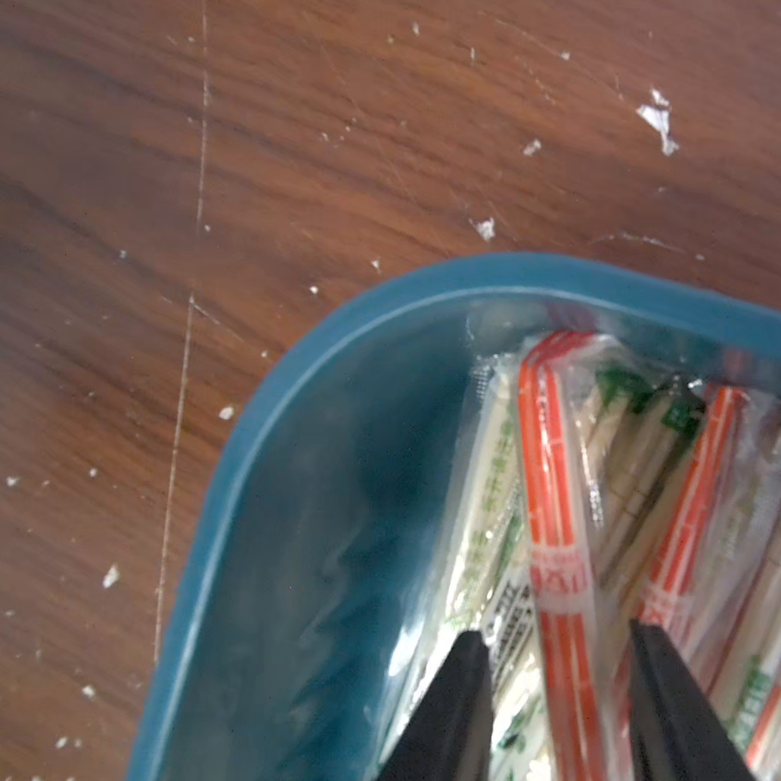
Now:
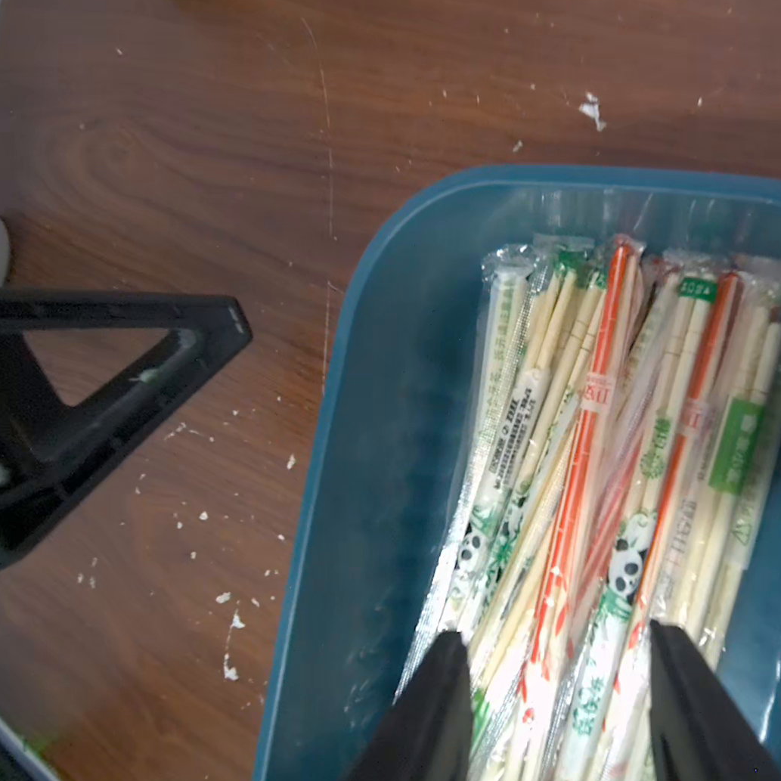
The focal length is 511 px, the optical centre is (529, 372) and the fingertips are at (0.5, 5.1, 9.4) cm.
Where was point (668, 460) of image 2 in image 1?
[756, 726]
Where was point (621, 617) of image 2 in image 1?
out of view
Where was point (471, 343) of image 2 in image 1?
[441, 463]
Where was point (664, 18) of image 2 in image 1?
out of view
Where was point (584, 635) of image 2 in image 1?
out of view
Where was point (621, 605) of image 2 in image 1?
out of view
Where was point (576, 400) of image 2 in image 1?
[614, 601]
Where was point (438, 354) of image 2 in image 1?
[387, 478]
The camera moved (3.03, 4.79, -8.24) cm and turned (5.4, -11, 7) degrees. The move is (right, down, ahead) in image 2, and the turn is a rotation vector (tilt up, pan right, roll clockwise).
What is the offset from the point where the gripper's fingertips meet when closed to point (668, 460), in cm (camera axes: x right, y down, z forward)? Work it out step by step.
In image 1: (756, 726)
Lens distortion: small
Corrected for the turn = (756, 726) rotated by (-5.4, 11, -7) degrees = (968, 812)
Shift in y = 812 - 460 = 352 px
Pixels from centre = 812 - 372 = 440 px
Depth = (focal length * move down - pixels from centre * move ahead) / shift = (511 * 4.79 - 440 * (-8.24)) / 352 = (2447.69 - (-3625.6)) / 352 = 6073.29 / 352 = 17.3 cm
Right of the camera ≈ 4.7 cm
Down from the camera ≈ 2.8 cm
Offset = (right, down, depth) - fingertips = (4.7, 2.8, 17.3) - (0.5, 5.1, 9.4) = (4.2, -2.3, 7.9) cm
If I closed now, would that point be between the fingertips? no
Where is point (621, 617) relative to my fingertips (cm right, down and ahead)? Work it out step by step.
In image 1: out of view, so can't triangulate
Estimated depth ≈ 17.6 cm
Right of the camera ≈ 3.1 cm
Down from the camera ≈ 7.9 cm
Offset = (right, down, depth) - fingertips = (3.1, 7.9, 17.6) - (0.5, 5.1, 9.4) = (2.6, 2.8, 8.2) cm
If I closed now, would that point be between the fingertips? no
